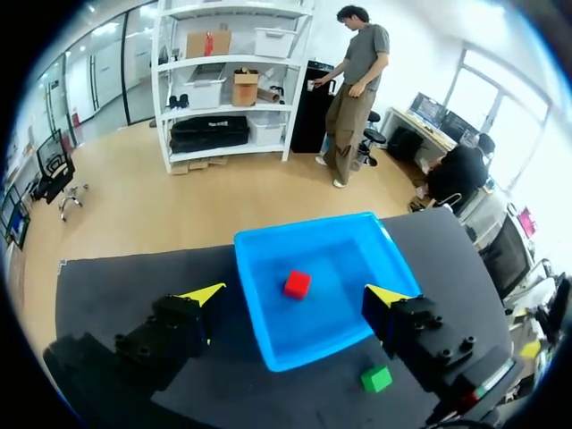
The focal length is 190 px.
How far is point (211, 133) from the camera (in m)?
1.335
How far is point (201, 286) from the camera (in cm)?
23.9
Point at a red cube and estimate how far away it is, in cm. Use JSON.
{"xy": [297, 284], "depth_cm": 23.4}
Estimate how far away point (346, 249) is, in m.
0.322
